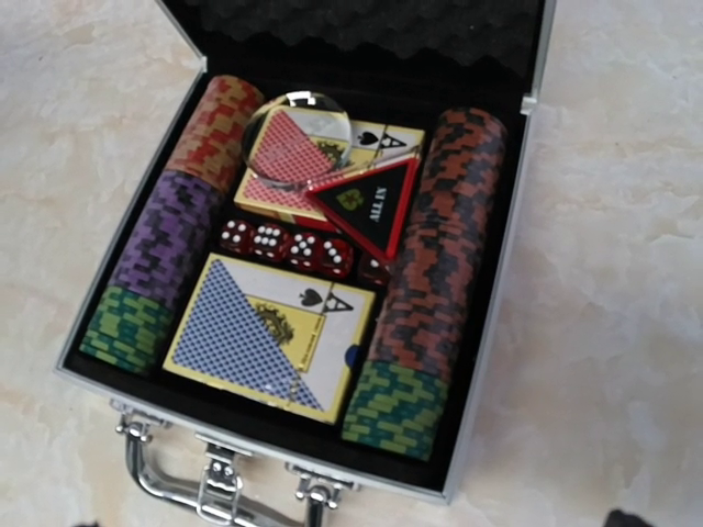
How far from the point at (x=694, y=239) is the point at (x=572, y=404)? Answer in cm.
12
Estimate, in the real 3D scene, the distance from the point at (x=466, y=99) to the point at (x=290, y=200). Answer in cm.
11
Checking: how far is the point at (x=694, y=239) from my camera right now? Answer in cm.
28
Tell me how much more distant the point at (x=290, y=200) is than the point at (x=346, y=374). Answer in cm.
4
